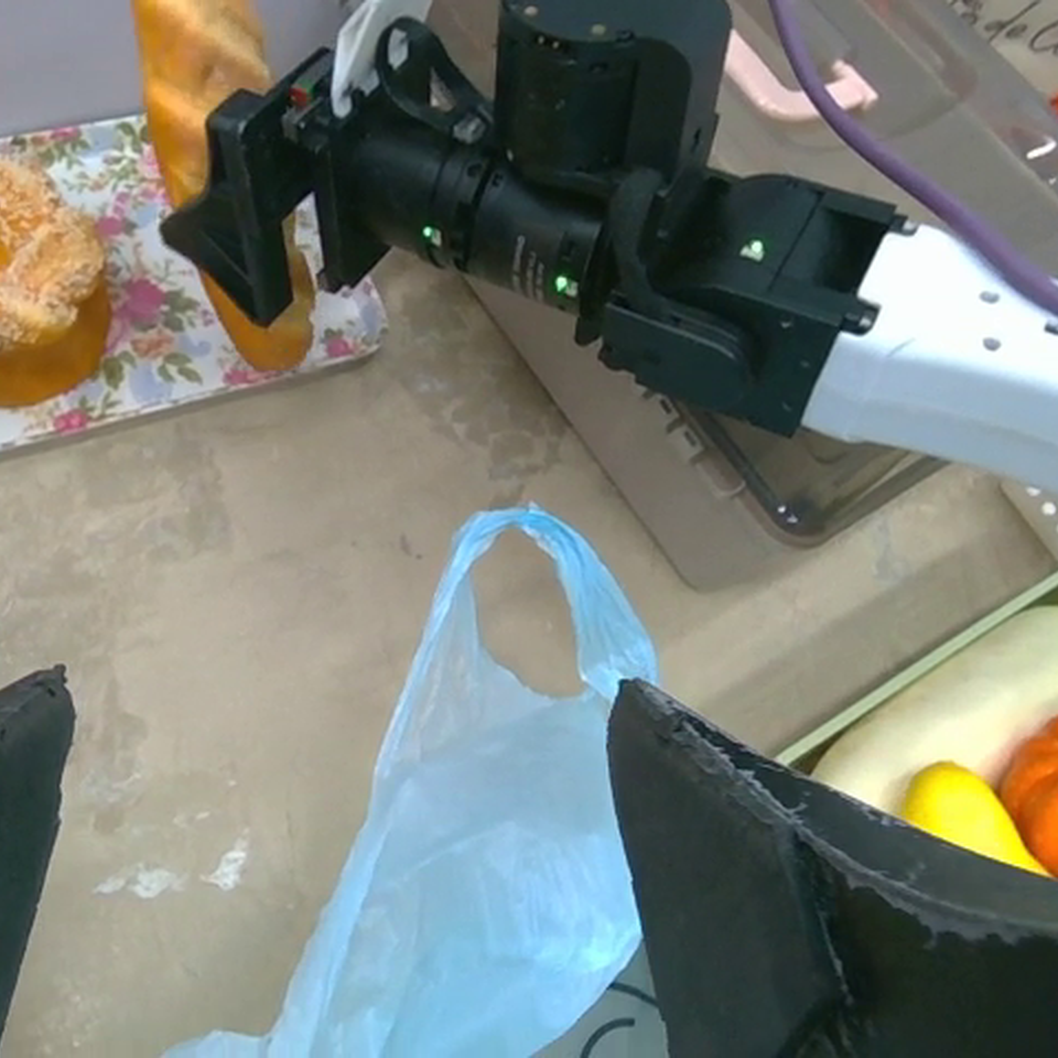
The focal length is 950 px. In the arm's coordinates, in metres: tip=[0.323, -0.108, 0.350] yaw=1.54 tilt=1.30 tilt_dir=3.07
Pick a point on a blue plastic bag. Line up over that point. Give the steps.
Blue plastic bag: pixel (477, 935)
Where the gripper would land: (276, 901)
Error right in the picture ≈ 0.061 m
Error up in the picture ≈ -0.025 m
Picture right, in the arm's axes = (cos(yaw), sin(yaw)) = (cos(1.54), sin(1.54)) = (0.031, 1.000)
Picture up, in the arm's axes = (-sin(yaw), cos(yaw)) = (-1.000, 0.031)
Move = error right × picture right + error up × picture up = 0.061 × (0.031, 1.000) + (-0.025) × (-1.000, 0.031) = (0.027, 0.060) m
Goal = tip + move = (0.323, -0.108) + (0.027, 0.060) = (0.350, -0.048) m
Distance to move = √(0.027² + 0.060²) = 0.066 m
Already lined up (within 0.02 m)? 0.066 ≥ 0.02, so no
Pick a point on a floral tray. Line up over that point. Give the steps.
Floral tray: pixel (173, 362)
Where the gripper would land: (276, 901)
Error right in the picture ≈ -0.075 m
Error up in the picture ≈ 0.292 m
Picture right, in the arm's axes = (cos(yaw), sin(yaw)) = (cos(1.54), sin(1.54)) = (0.031, 1.000)
Picture up, in the arm's axes = (-sin(yaw), cos(yaw)) = (-1.000, 0.031)
Move = error right × picture right + error up × picture up = -0.075 × (0.031, 1.000) + 0.292 × (-1.000, 0.031) = (-0.294, -0.066) m
Goal = tip + move = (0.323, -0.108) + (-0.294, -0.066) = (0.029, -0.174) m
Distance to move = √((-0.294)² + (-0.066)²) = 0.301 m
Already lined up (within 0.02 m)? 0.301 ≥ 0.02, so no
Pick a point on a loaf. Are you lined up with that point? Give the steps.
Loaf: pixel (199, 71)
Where the gripper would land: (276, 901)
Error right in the picture ≈ -0.049 m
Error up in the picture ≈ 0.267 m
Picture right, in the arm's axes = (cos(yaw), sin(yaw)) = (cos(1.54), sin(1.54)) = (0.031, 1.000)
Picture up, in the arm's axes = (-sin(yaw), cos(yaw)) = (-1.000, 0.031)
Move = error right × picture right + error up × picture up = -0.049 × (0.031, 1.000) + 0.267 × (-1.000, 0.031) = (-0.269, -0.041) m
Goal = tip + move = (0.323, -0.108) + (-0.269, -0.041) = (0.054, -0.149) m
Distance to move = √((-0.269)² + (-0.041)²) = 0.272 m
Lined up (within 0.02 m)? 0.272 ≥ 0.02, so no
